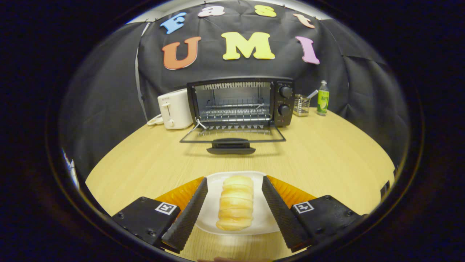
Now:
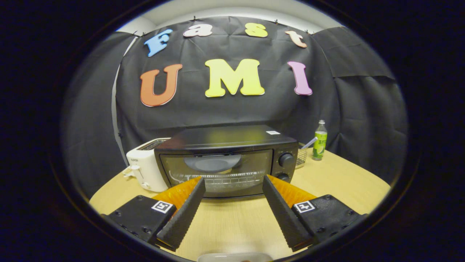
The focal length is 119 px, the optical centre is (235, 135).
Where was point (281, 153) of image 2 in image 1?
[281, 85]
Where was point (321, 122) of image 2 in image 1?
[323, 82]
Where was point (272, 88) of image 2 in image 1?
[282, 55]
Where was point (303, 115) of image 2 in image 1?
[311, 80]
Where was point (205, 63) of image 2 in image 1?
[221, 35]
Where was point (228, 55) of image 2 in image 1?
[241, 29]
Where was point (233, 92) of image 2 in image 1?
[247, 56]
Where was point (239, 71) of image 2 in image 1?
[252, 41]
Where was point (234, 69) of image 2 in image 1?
[247, 39]
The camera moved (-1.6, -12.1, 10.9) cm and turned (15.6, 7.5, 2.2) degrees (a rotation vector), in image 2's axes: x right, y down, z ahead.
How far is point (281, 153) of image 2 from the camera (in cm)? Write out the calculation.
Same point in image 1: (281, 85)
Lens distortion: too large to triangulate
Depth by eye ≈ 22.9 cm
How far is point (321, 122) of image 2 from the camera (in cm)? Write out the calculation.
Same point in image 1: (323, 82)
Lens distortion: too large to triangulate
Depth by eye ≈ 41.7 cm
